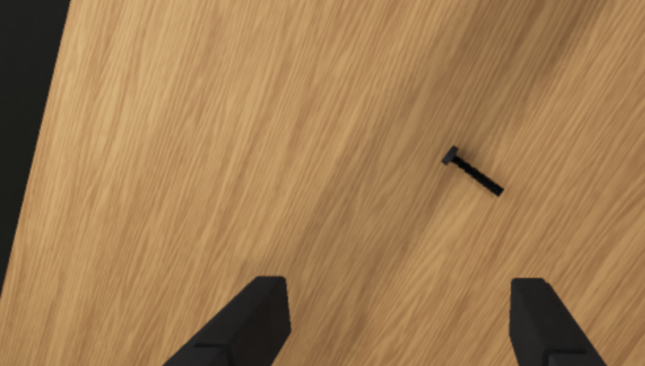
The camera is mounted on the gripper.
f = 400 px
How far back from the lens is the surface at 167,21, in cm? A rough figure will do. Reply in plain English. The surface at 167,21 lies at roughly 43 cm from the camera.
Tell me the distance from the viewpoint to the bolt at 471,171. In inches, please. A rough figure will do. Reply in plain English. Seen from the camera, the bolt at 471,171 lies at a depth of 13 in.
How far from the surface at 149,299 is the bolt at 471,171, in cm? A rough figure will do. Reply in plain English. From the bolt at 471,171 to the surface at 149,299 it is 39 cm.
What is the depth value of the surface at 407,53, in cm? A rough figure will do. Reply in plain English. The surface at 407,53 sits 35 cm from the camera.
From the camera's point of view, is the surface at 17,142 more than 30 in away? Yep
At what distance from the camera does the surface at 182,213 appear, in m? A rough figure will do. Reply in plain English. The distance between the lens and the surface at 182,213 is 0.47 m.
